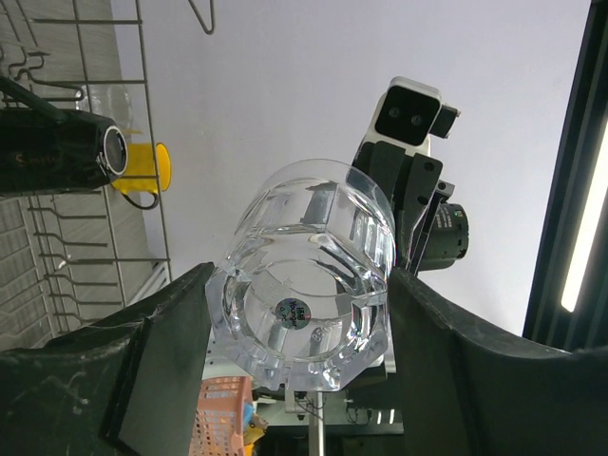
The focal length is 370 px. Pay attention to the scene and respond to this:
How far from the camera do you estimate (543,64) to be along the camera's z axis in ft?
2.492

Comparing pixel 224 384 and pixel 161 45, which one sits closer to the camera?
pixel 161 45

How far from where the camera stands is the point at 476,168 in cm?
82.7

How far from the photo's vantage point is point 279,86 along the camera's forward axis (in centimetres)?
76.9

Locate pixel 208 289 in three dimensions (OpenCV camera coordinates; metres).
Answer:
(-0.033, 0.021, 0.128)

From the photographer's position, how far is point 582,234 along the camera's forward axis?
2201 mm

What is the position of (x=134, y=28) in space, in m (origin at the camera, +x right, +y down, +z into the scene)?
(-0.336, -0.395, 0.725)

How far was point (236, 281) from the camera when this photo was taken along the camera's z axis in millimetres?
132

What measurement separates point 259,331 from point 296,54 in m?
0.725

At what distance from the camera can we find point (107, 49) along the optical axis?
646mm

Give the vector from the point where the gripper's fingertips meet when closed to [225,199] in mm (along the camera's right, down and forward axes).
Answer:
(-178, -86, 702)

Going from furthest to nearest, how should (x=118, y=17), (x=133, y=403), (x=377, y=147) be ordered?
1. (x=118, y=17)
2. (x=377, y=147)
3. (x=133, y=403)

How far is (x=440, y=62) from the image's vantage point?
0.755 metres

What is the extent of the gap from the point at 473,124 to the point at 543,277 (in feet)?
6.847

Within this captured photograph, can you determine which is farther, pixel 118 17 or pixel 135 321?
pixel 118 17

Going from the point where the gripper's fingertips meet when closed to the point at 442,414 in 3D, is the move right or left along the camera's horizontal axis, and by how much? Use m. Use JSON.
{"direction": "right", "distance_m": 0.033}

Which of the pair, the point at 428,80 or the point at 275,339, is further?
the point at 428,80

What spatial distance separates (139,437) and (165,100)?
2.640ft

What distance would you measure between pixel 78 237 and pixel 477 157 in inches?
31.07

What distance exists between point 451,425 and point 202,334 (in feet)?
0.262

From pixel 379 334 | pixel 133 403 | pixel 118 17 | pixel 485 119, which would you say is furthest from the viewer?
pixel 485 119

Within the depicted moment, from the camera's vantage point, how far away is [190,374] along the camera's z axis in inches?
4.32

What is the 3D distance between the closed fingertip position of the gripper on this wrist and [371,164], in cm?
14.3

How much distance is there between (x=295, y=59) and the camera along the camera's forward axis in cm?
75.2

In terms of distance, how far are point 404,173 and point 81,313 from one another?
20.53 inches

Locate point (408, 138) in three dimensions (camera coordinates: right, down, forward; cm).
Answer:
(8.2, -7.2, 29.4)

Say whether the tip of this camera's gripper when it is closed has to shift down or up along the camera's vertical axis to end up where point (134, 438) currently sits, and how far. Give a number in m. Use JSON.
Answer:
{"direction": "down", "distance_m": 0.027}
